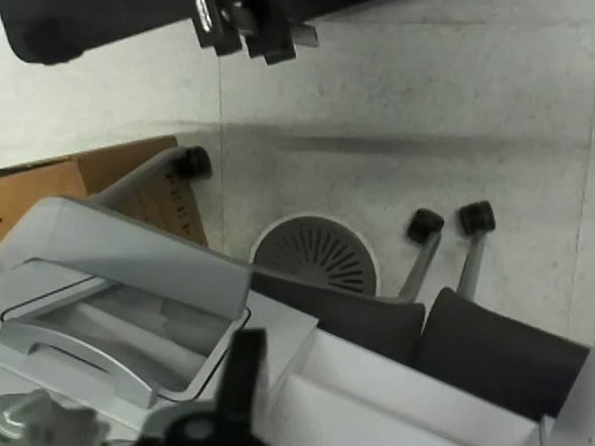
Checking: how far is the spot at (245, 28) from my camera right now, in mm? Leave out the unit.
477

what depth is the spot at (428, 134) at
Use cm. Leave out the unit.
123.0

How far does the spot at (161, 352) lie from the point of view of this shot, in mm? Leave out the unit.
625

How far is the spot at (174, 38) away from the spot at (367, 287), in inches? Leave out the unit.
21.7

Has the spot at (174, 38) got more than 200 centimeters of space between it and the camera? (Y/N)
N

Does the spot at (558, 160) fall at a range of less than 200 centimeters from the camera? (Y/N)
Y

